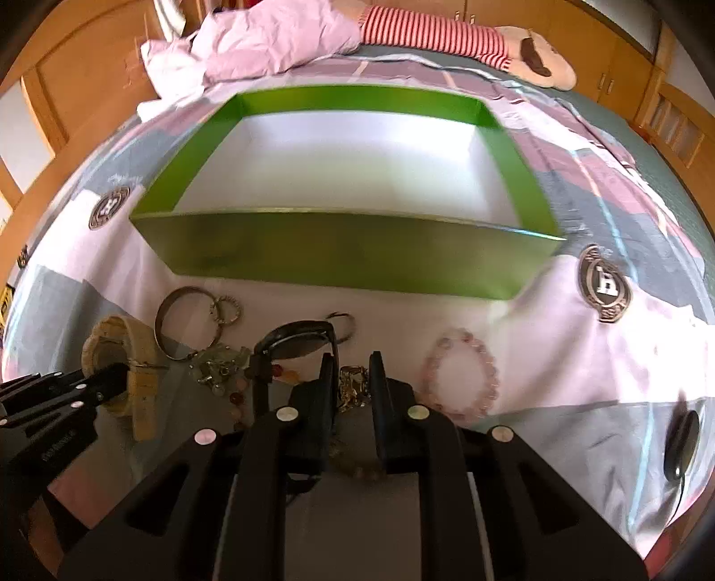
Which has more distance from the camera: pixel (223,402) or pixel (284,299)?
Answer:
Pixel (284,299).
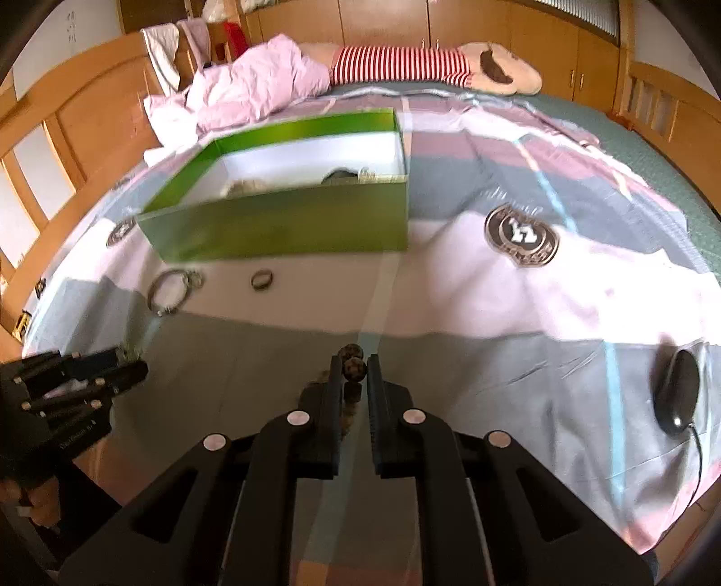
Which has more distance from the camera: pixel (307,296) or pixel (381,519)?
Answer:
Pixel (307,296).
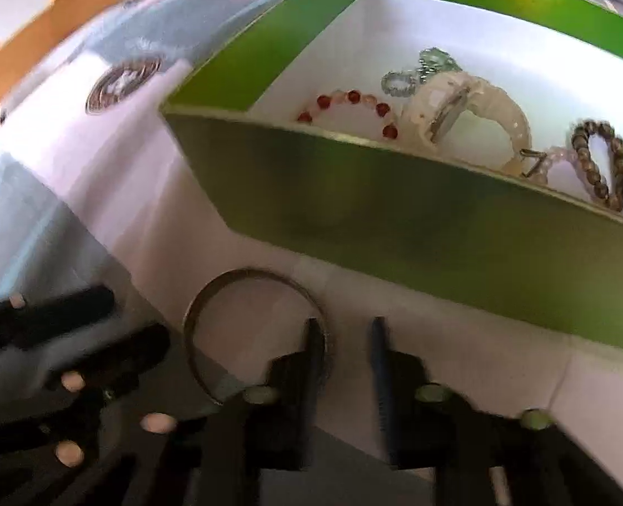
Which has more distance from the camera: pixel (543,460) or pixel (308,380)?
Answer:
Pixel (308,380).
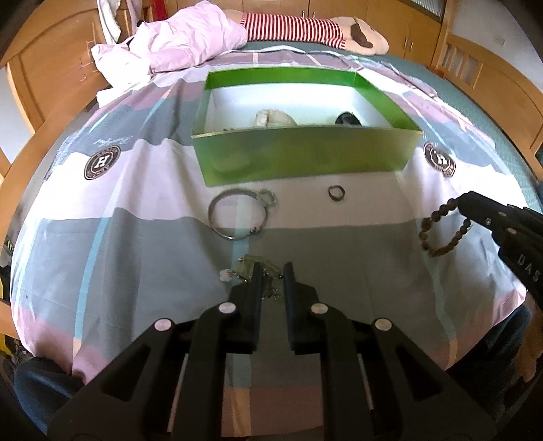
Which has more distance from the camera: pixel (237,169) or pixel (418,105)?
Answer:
Pixel (418,105).
